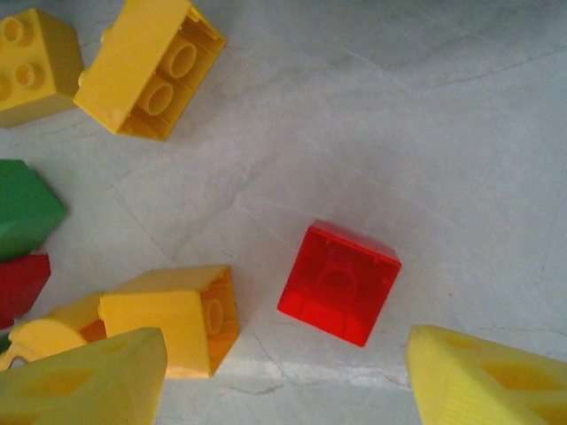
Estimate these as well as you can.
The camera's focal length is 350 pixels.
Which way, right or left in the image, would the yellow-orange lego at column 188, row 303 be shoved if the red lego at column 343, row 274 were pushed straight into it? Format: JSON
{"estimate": "left"}
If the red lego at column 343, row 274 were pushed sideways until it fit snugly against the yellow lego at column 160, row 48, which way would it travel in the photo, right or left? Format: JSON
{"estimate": "left"}
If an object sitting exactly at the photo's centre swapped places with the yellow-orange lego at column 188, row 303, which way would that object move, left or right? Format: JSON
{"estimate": "left"}
